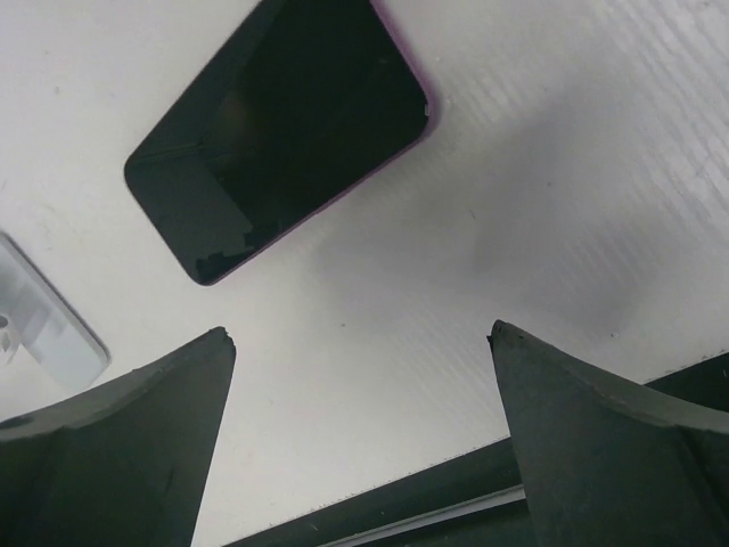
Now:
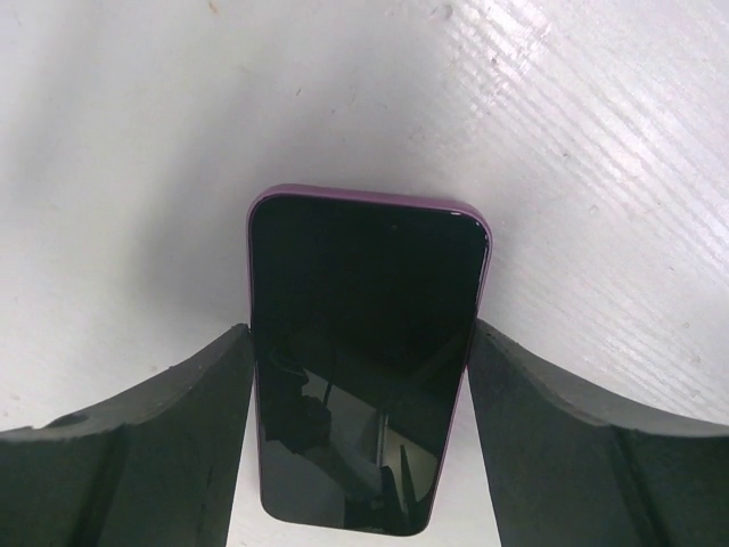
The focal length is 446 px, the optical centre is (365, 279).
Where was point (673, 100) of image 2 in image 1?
out of view
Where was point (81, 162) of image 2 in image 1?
out of view
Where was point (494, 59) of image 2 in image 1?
out of view
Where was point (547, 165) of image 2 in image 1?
out of view
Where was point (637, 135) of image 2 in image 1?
out of view
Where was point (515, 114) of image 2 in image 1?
out of view
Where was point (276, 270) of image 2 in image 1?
out of view
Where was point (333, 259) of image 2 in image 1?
out of view
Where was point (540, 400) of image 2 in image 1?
on the gripper
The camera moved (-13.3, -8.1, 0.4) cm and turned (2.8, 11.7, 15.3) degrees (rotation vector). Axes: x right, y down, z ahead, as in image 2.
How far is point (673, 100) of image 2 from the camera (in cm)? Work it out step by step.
Same point in image 1: out of view, so can't triangulate
Depth: about 11.6 cm
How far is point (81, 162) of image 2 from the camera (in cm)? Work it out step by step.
Same point in image 1: out of view, so can't triangulate
Depth: about 13.7 cm
